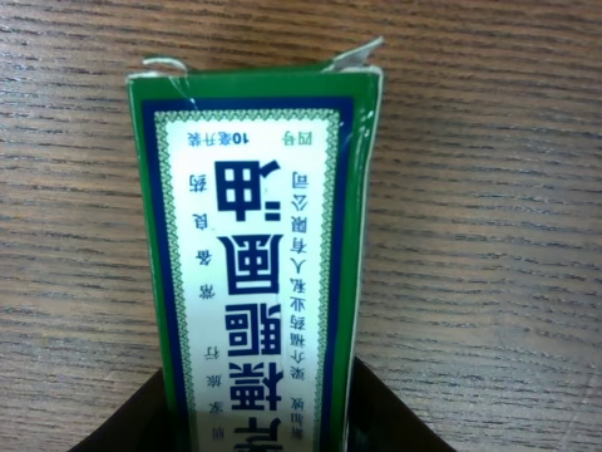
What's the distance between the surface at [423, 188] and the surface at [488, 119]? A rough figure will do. 0.02 m
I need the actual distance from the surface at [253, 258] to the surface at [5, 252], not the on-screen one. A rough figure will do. 0.06 m
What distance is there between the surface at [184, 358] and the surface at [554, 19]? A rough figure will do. 0.09 m
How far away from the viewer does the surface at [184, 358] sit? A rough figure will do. 0.07 m
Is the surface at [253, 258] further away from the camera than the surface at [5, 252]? no
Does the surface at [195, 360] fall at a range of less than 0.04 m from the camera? no
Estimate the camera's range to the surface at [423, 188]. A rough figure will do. 0.09 m
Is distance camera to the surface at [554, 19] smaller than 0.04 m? no
